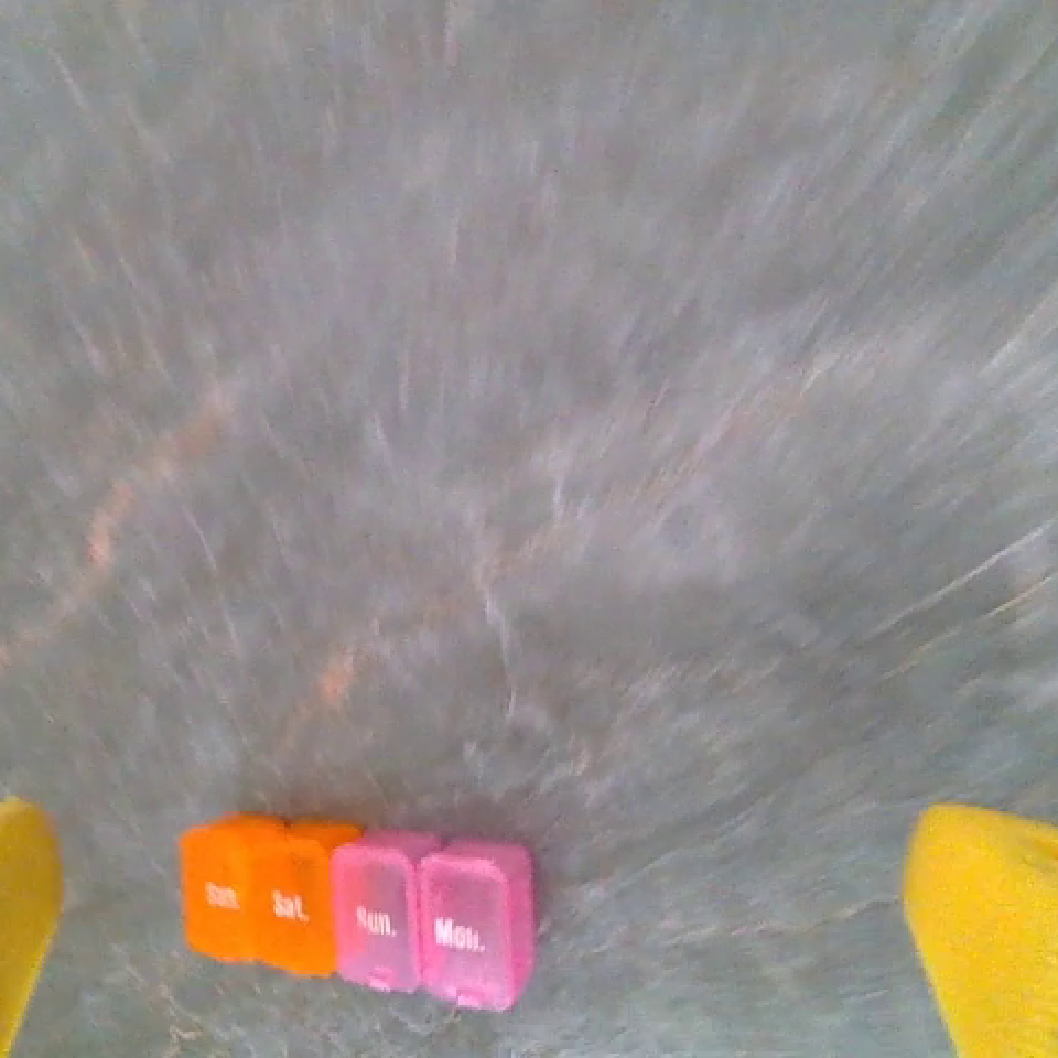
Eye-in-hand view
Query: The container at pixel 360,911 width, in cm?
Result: approx. 4.2 centimeters
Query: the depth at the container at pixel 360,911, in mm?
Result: approx. 250 millimeters
